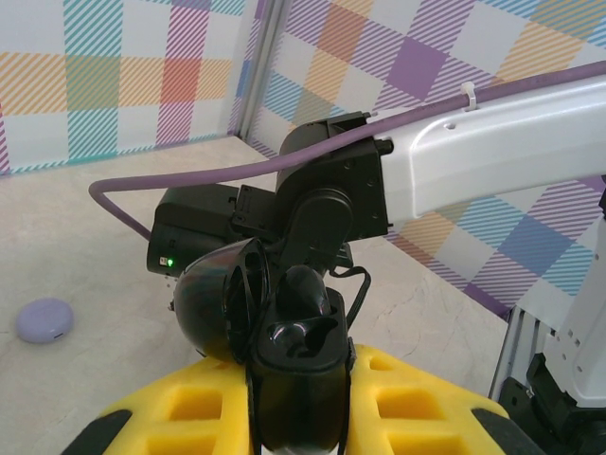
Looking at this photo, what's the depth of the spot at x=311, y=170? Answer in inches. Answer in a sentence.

Looking through the camera, the spot at x=311, y=170 is about 8.1 inches away.

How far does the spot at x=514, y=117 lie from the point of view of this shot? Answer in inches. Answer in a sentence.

The estimated depth of the spot at x=514, y=117 from the camera is 7.9 inches.

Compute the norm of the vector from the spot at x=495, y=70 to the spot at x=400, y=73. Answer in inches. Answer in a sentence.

The direct distance between the spot at x=495, y=70 and the spot at x=400, y=73 works out to 6.6 inches.

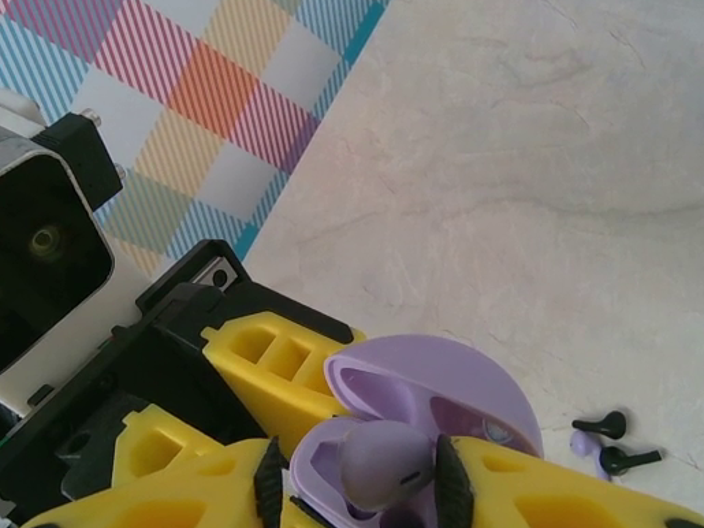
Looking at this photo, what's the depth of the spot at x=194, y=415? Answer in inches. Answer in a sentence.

Looking through the camera, the spot at x=194, y=415 is about 6.3 inches away.

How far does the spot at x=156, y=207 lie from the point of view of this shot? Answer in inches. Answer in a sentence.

The estimated depth of the spot at x=156, y=207 from the camera is 26.7 inches.

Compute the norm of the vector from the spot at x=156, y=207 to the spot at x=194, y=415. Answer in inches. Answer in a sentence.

The direct distance between the spot at x=156, y=207 and the spot at x=194, y=415 works out to 22.4 inches.

